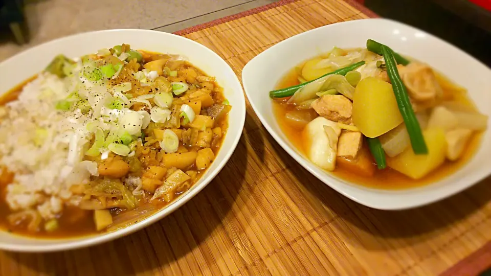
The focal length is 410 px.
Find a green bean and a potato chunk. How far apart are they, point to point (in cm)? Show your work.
Green bean: at (404, 103), depth ≈ 31.4 cm
Potato chunk: at (422, 160), depth ≈ 31.7 cm
Offset in the image plane ≈ 4.7 cm
Depth offset = 31.7 − 31.4 = 0.3 cm
Distance = √(offset in the image plane² + depth offset²) = √(4.7² + 0.3²) = 4.7 cm
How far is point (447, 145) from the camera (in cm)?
31.8
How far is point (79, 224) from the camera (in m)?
0.296
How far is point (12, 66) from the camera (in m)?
0.358
